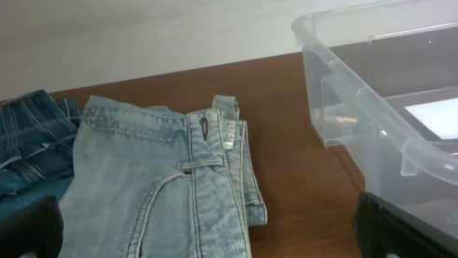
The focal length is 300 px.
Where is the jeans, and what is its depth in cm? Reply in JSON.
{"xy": [155, 204], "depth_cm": 28.1}
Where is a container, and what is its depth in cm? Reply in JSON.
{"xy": [404, 56], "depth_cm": 38.9}
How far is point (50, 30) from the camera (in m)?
0.594
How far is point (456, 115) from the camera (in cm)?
36.2
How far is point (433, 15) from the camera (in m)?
0.366
